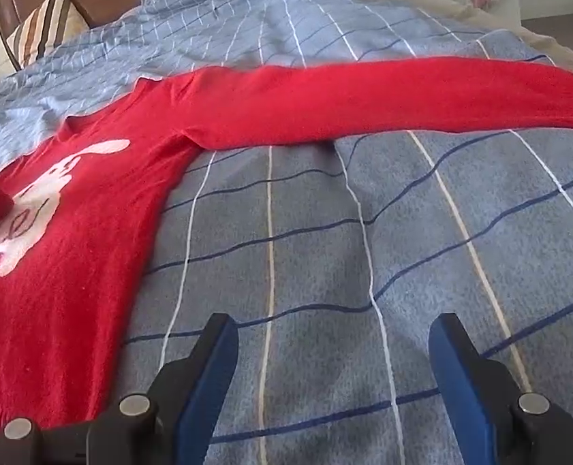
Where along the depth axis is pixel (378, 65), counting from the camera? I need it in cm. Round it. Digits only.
31

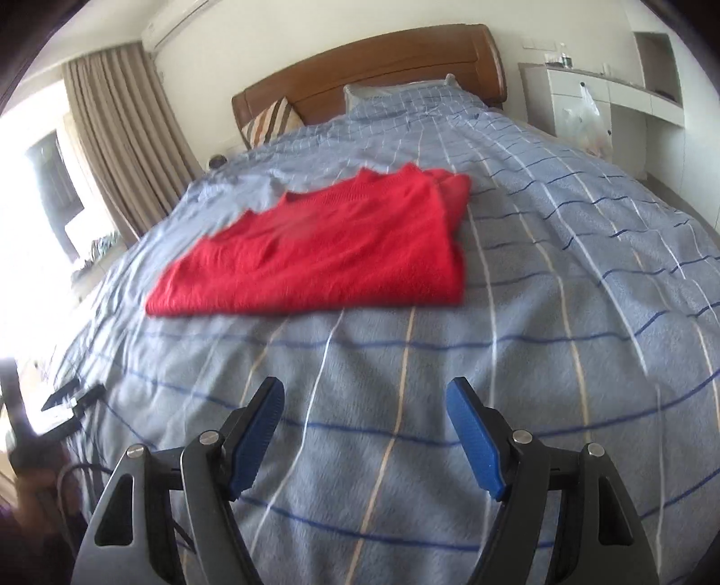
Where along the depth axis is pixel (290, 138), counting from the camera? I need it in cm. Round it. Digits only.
116

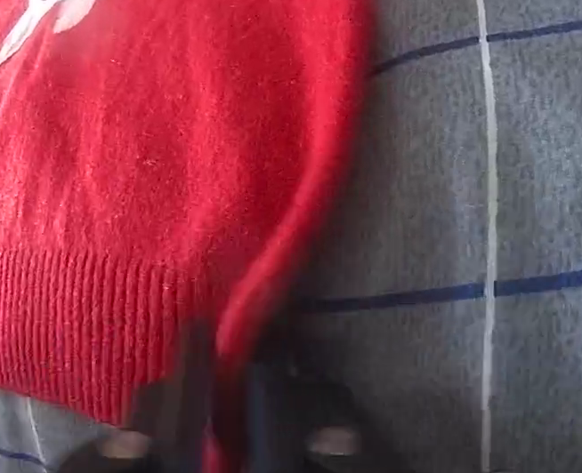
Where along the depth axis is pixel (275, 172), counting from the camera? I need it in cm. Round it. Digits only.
12

